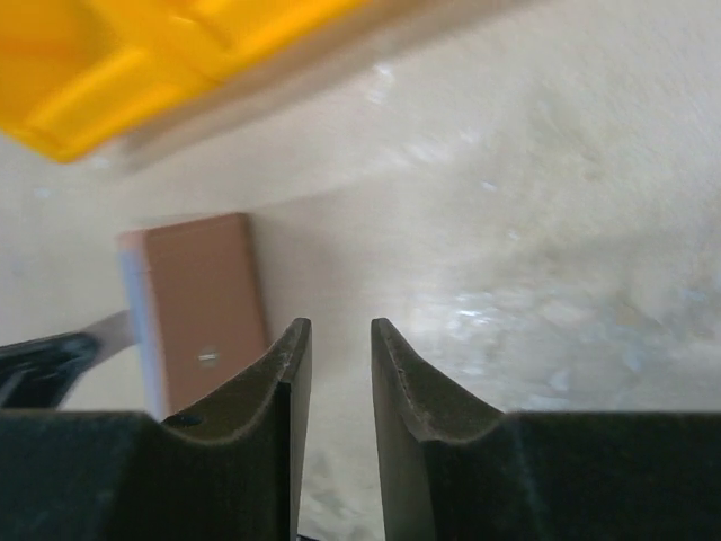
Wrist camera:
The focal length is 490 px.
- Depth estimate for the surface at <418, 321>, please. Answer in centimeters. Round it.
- 20 cm
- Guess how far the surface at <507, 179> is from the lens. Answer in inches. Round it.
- 7 in
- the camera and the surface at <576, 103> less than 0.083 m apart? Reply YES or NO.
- NO
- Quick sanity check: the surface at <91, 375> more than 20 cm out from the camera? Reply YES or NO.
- YES
